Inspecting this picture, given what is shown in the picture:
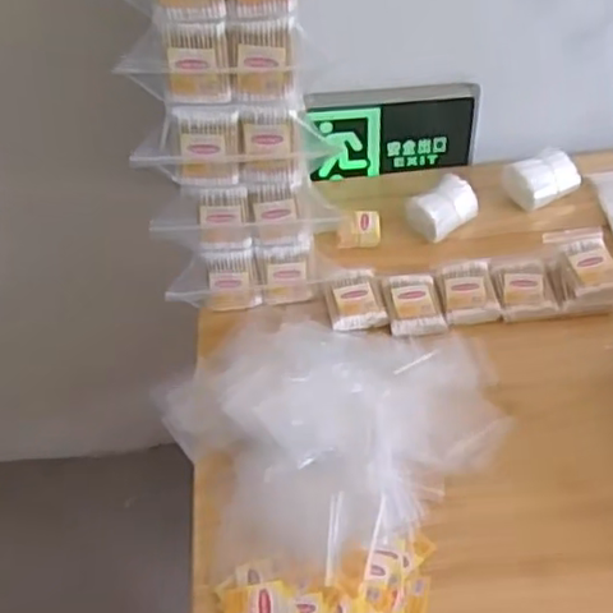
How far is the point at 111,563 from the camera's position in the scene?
1.397 meters

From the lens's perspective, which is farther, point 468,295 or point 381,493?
point 468,295

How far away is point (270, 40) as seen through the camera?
0.671 meters

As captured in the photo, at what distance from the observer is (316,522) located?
0.650 metres

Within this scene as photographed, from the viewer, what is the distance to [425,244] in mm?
880

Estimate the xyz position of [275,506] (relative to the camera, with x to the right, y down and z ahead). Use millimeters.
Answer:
(-25, 163, 663)

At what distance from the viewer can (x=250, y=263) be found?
0.809m

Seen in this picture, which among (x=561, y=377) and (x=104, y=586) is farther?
(x=104, y=586)

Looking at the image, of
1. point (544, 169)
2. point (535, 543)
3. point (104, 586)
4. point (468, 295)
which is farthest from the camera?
point (104, 586)

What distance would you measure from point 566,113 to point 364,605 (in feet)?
2.095

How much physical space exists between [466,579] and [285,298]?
335 mm

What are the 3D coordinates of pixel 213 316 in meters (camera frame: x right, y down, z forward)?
(-0.093, 0.010, 0.830)

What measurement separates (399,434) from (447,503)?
71 millimetres

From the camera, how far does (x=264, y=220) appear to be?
77.8cm

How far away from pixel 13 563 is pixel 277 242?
0.855m

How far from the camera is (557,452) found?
0.680m

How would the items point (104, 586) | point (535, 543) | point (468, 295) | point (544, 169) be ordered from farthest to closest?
1. point (104, 586)
2. point (544, 169)
3. point (468, 295)
4. point (535, 543)

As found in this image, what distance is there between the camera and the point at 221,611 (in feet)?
2.013

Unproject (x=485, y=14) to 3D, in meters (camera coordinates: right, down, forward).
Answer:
(0.205, -0.334, 0.913)

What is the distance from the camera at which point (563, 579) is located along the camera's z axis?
614mm

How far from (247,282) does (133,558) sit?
0.781 meters

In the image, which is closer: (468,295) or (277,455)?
(277,455)

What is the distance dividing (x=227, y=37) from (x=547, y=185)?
1.348 feet
